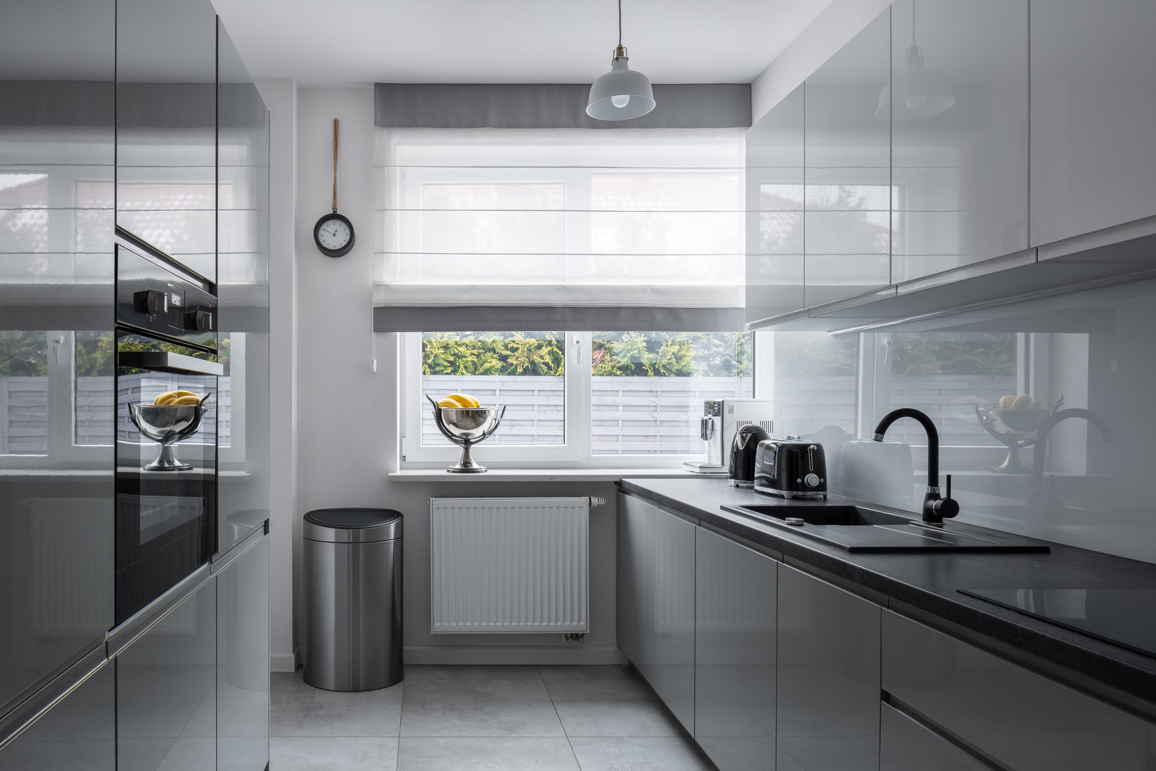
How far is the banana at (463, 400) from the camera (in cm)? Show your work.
Endpoints: (446, 397), (479, 403)
True size ~ 15.1 cm
Size in the image = sqrt((479 - 446)**2 + (403 - 397)**2) = 34 px
Focal length ~ 780 px
Distance from the camera = focal length * true size / size in the image = 780 * 15.1 / 34 = 346.4 cm
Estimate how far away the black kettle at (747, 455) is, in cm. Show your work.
Endpoints: (756, 425), (735, 486)
True size ~ 25.4 cm
Size in the image = sqrt((756 - 735)**2 + (486 - 425)**2) = 65 px
Distance from the camera = focal length * true size / size in the image = 780 * 25.4 / 65 = 304.8 cm
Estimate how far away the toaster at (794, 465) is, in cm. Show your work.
Endpoints: (754, 469), (826, 469)
True size ~ 24.3 cm
Size in the image = 826 - 754 = 72 px
Distance from the camera = focal length * true size / size in the image = 780 * 24.3 / 72 = 263.2 cm
